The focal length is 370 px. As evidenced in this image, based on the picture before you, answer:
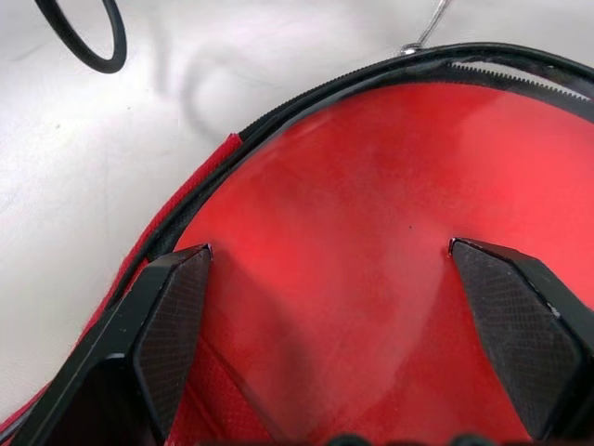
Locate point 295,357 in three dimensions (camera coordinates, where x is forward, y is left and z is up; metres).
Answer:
(0.091, -0.001, -0.033)

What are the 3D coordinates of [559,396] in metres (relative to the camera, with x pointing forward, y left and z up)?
(0.064, -0.047, -0.030)

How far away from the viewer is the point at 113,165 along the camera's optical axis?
0.122m

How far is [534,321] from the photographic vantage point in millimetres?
69

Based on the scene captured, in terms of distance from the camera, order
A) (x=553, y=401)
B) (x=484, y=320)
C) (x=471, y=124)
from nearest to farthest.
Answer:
1. (x=553, y=401)
2. (x=484, y=320)
3. (x=471, y=124)

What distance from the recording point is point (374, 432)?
0.086 meters

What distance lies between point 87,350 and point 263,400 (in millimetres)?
45

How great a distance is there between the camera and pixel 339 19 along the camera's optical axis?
0.485 ft

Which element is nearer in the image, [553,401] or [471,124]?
[553,401]

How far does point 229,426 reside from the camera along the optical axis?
0.277 feet

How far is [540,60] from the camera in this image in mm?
132

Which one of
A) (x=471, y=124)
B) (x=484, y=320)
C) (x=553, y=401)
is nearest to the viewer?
(x=553, y=401)

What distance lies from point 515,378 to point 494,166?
63 mm

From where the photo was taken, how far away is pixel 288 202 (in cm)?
10.9

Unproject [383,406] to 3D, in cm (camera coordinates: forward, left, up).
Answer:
(8.8, -2.2, -4.4)

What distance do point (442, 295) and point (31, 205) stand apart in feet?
0.421

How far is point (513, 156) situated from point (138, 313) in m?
0.113

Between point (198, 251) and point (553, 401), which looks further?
point (198, 251)

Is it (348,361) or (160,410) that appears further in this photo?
(348,361)

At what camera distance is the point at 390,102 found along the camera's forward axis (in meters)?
0.118

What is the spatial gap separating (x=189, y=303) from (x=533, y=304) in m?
0.071

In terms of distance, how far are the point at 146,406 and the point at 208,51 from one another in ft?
0.420

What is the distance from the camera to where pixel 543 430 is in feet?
0.227
